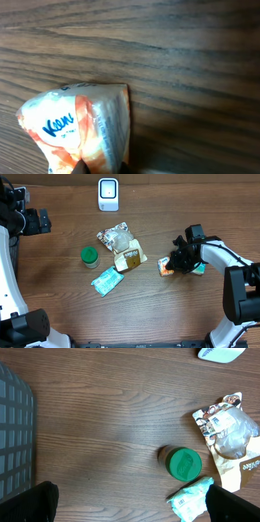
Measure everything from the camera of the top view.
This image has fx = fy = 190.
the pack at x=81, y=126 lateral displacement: 1 cm left
